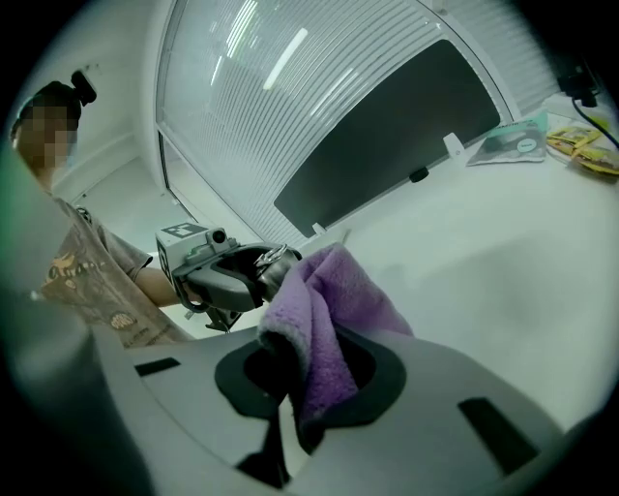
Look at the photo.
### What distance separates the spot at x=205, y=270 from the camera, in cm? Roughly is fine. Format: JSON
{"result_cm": 13}

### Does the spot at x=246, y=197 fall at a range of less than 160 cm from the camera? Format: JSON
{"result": true}

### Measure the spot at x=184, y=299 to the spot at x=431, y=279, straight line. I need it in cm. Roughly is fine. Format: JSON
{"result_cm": 29}

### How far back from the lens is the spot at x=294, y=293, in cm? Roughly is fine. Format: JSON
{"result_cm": 9}

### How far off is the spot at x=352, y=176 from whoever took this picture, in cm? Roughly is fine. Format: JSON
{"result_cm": 43}

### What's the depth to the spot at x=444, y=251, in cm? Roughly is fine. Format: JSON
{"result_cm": 15}

